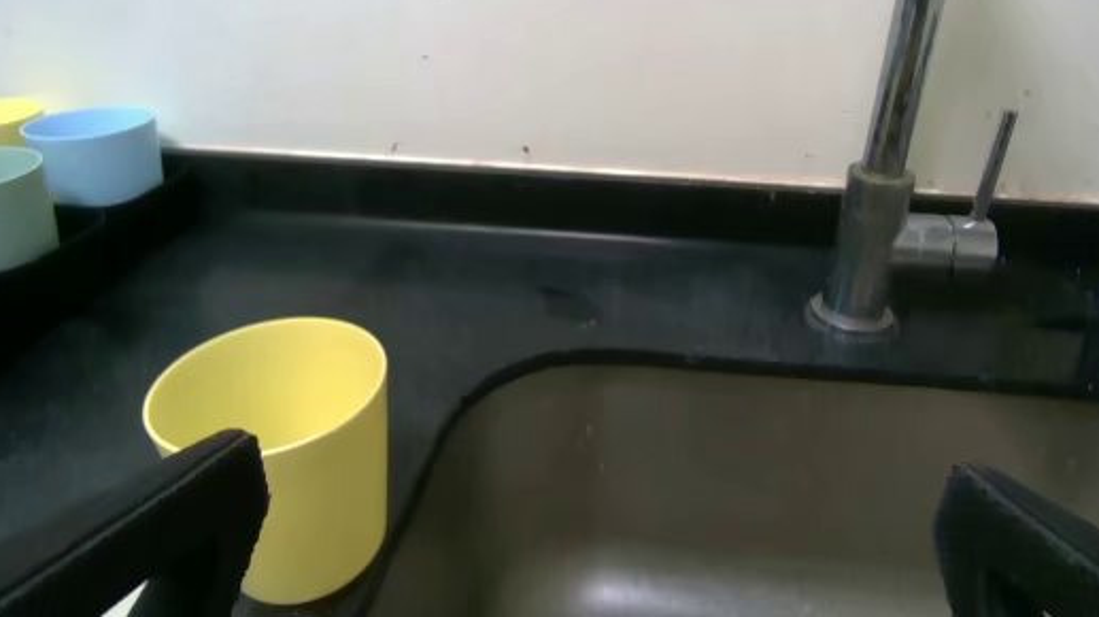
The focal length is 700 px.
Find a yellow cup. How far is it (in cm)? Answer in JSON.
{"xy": [285, 379], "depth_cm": 27.8}
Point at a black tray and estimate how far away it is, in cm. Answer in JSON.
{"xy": [20, 298], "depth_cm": 38.1}
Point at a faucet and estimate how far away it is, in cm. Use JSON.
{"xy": [885, 235], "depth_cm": 40.6}
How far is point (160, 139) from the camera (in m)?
0.54
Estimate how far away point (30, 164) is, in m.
0.42
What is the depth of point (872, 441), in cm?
41.9
